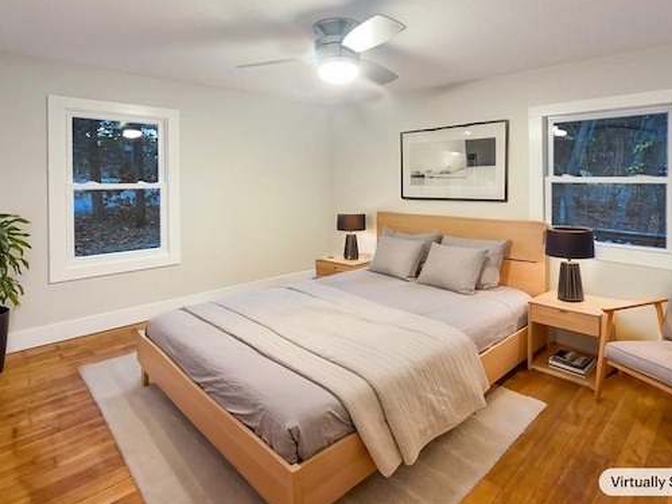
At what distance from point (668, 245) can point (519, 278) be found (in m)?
1.08

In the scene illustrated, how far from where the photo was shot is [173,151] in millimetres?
4291

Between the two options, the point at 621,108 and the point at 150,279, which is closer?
the point at 621,108

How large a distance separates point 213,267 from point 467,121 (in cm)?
319

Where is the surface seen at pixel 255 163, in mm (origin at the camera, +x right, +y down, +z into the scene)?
(-995, -1080, 5026)

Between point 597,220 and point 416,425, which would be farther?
point 597,220

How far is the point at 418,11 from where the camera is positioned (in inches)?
98.3

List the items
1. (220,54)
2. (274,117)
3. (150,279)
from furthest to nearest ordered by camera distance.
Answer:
(274,117) > (150,279) > (220,54)

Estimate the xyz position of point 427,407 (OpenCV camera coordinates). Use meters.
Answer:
(0.47, 0.80, 2.15)

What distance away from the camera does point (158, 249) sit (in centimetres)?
441

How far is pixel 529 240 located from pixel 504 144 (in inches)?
36.8

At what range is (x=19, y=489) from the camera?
1.97 m

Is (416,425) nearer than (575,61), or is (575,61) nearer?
(416,425)

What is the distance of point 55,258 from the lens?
143 inches

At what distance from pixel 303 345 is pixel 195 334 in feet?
2.30

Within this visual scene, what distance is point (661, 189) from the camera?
326 centimetres

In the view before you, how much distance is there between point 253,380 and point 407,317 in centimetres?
124

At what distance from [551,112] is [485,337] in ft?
6.98

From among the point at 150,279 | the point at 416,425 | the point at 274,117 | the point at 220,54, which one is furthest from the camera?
the point at 274,117

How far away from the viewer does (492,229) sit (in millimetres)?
4000

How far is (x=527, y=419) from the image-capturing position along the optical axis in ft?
8.59

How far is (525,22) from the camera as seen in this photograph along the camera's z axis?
105 inches

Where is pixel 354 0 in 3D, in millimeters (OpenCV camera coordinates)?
(103, -1416, 2327)
